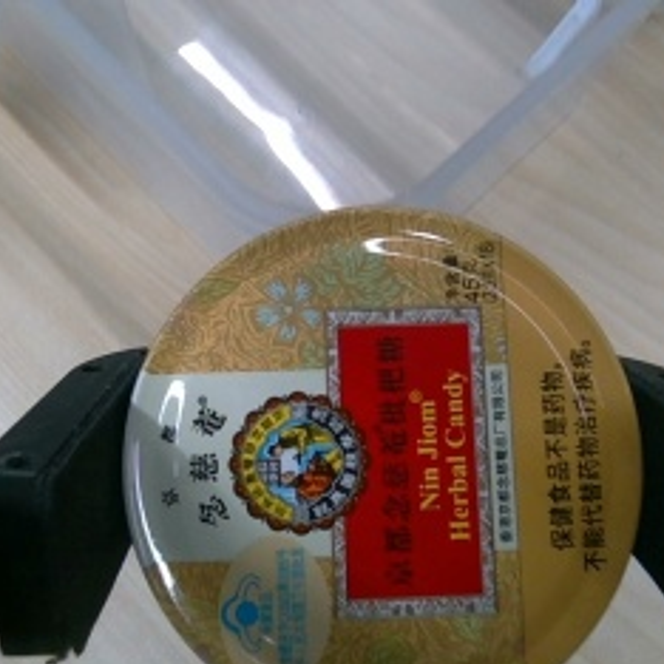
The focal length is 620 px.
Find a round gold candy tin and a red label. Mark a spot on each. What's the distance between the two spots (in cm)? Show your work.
Round gold candy tin: pixel (381, 435), depth: about 7.2 cm
Red label: pixel (407, 401), depth: about 7.3 cm
Offset across the image: about 0.5 cm
Depth offset = 7.3 - 7.2 = 0.1 cm
Distance = sqrt(offset across the image^2 + depth offset^2) = sqrt(0.5^2 + 0.1^2) = 0.5 cm
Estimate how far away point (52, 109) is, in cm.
24.8
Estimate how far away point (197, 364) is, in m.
0.073
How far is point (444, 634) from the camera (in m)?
0.070
